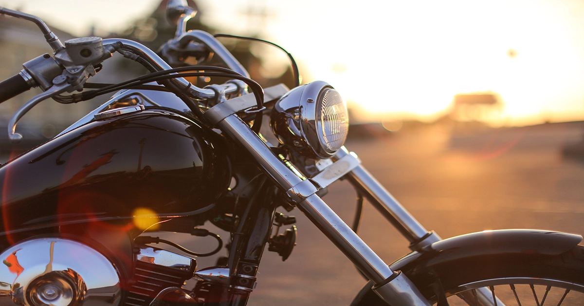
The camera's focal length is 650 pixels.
Guess how far the triple clamp @ (324, 177) is from the lens.
(A) 1.41 metres
(B) 2.98 metres

A

What's nearer the camera in this picture, the handlebar @ (162, 66) or the chrome fork tube @ (389, 206)?
(A) the chrome fork tube
(B) the handlebar

B

How far away does the headlight housing sit from the point where this was shot?
(A) 1.36 metres
(B) 2.65 metres

A

i need the depth for the brake lever @ (32, 105)
(A) 2.09 metres
(B) 6.11 metres
(C) 1.23 metres
(D) 3.57 metres

C

Can you tell if the point at (101, 231) is more than 0.9 metres away from the camera?
(A) No
(B) Yes

B

